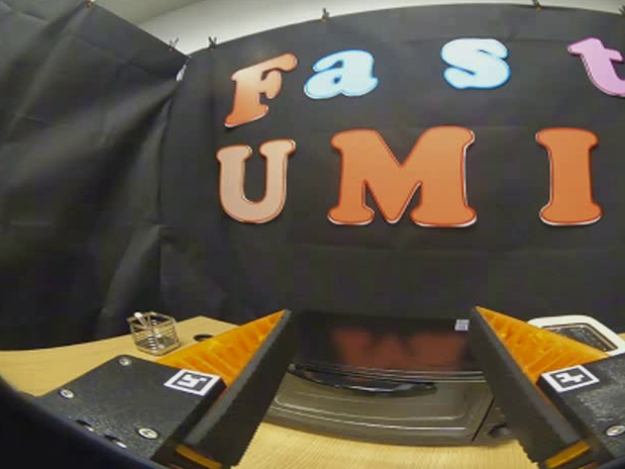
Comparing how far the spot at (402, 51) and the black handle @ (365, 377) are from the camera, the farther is the spot at (402, 51).
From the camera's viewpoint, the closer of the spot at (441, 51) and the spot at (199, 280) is the spot at (441, 51).
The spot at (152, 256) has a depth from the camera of 105.5 cm.
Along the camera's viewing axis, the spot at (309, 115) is 89.7 cm out.
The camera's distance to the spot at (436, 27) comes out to 73.5 cm.
